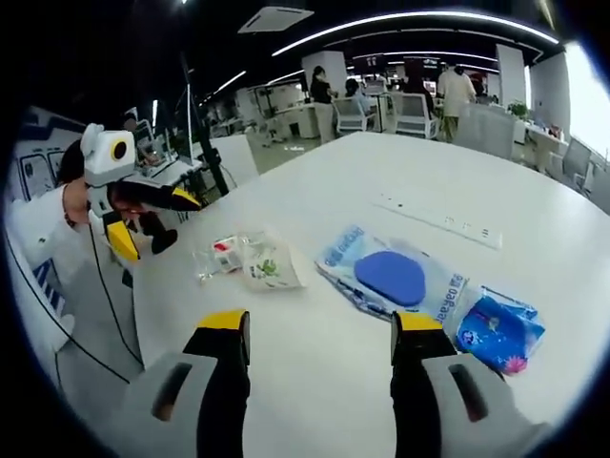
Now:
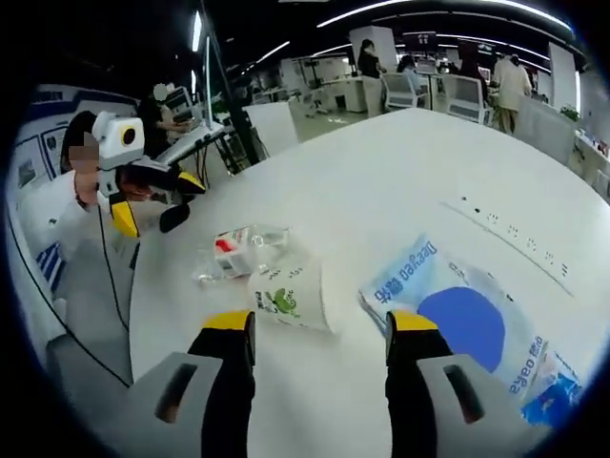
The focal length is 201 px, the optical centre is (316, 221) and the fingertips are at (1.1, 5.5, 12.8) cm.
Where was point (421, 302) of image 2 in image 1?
[356, 263]
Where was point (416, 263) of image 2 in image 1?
[350, 241]
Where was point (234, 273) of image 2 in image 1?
[229, 267]
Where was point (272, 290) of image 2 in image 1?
[260, 262]
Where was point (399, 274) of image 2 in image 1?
[339, 248]
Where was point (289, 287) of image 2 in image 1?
[270, 258]
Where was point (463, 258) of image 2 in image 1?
[386, 234]
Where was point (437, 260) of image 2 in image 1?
[365, 238]
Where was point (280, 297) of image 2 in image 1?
[266, 265]
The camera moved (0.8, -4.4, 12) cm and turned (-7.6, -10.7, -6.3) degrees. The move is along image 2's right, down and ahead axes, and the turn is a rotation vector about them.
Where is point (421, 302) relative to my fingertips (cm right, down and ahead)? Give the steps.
Match in image 1: (356, 263)
Lens distortion: too large to triangulate
Estimated depth ≈ 16.1 cm
Right of the camera ≈ 10.0 cm
Down from the camera ≈ 7.7 cm
Offset = (right, down, depth) − fingertips = (10.0, 7.7, 16.1) − (1.1, 5.5, 12.8) = (8.9, 2.2, 3.3) cm
Would closing now pinch that exact spot? no
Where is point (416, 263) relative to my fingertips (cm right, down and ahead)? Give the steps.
Match in image 1: (350, 241)
Lens distortion: too large to triangulate
Estimated depth ≈ 18.5 cm
Right of the camera ≈ 10.3 cm
Down from the camera ≈ 4.3 cm
Offset = (right, down, depth) − fingertips = (10.3, 4.3, 18.5) − (1.1, 5.5, 12.8) = (9.2, -1.2, 5.7) cm
Would closing now pinch that exact spot? no
